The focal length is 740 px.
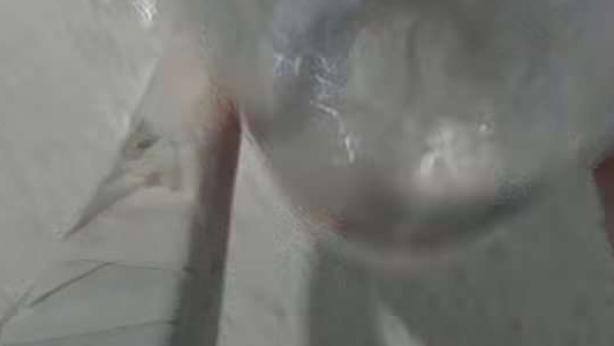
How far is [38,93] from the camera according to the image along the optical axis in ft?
0.570

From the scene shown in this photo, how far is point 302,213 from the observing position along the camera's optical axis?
16.7cm

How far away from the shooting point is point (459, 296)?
0.538ft

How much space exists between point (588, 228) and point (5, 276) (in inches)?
5.08

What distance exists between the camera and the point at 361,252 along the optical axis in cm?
16.6

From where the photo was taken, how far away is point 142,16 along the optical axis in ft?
0.575

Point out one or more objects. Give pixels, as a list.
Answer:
- clear water bottle [438,34]

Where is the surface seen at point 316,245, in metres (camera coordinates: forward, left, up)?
(0.166, -0.002, -0.015)

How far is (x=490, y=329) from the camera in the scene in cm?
16.3

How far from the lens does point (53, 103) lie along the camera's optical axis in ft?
0.569

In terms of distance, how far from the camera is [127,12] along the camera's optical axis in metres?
0.175

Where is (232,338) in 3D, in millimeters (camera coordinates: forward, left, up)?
(165, 16, -35)
